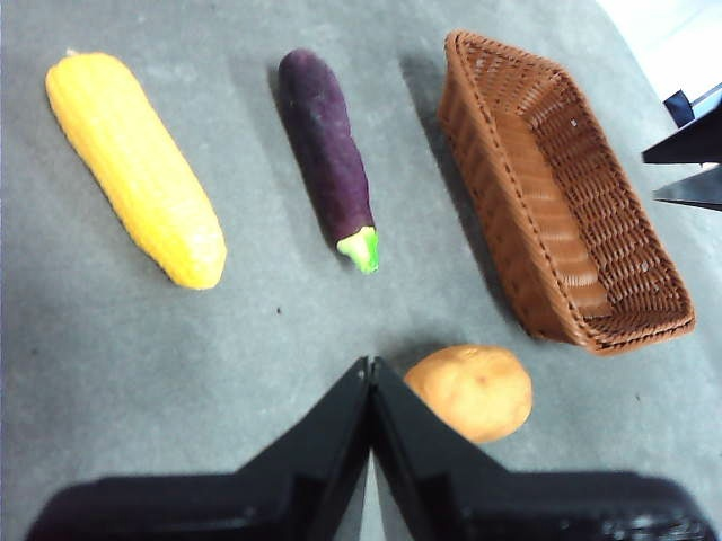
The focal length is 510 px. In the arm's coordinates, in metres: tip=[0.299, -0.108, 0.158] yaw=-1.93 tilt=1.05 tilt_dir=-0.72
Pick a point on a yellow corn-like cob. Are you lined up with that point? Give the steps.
Yellow corn-like cob: at (135, 170)
Going straight down, the gripper lands at: (205, 481)
Error right in the picture ≈ -0.068 m
Error up in the picture ≈ 0.126 m
Picture right, in the arm's axes = (cos(yaw), sin(yaw)) = (cos(-1.93), sin(-1.93)) = (-0.352, -0.936)
Picture up, in the arm's axes = (-sin(yaw), cos(yaw)) = (0.936, -0.352)
Move = error right × picture right + error up × picture up = -0.068 × (-0.352, -0.936) + 0.126 × (0.936, -0.352) = (0.142, 0.019) m
New position = tip + move = (0.299, -0.108) + (0.142, 0.019) = (0.441, -0.089) m
Length of the move = √(0.142² + 0.019²) = 0.143 m
Lined up (within 0.02 m)? 0.143 ≥ 0.02, so no
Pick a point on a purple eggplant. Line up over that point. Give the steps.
Purple eggplant: at (328, 153)
Going straight down, the gripper lands at: (205, 481)
Error right in the picture ≈ 0.034 m
Error up in the picture ≈ 0.195 m
Picture right, in the arm's axes = (cos(yaw), sin(yaw)) = (cos(-1.93), sin(-1.93)) = (-0.352, -0.936)
Picture up, in the arm's axes = (-sin(yaw), cos(yaw)) = (0.936, -0.352)
Move = error right × picture right + error up × picture up = 0.034 × (-0.352, -0.936) + 0.195 × (0.936, -0.352) = (0.171, -0.100) m
New position = tip + move = (0.299, -0.108) + (0.171, -0.100) = (0.470, -0.208) m
Length of the move = √(0.171² + (-0.100)²) = 0.198 m
Lined up before the move (within 0.02 m)? 0.198 ≥ 0.02, so no
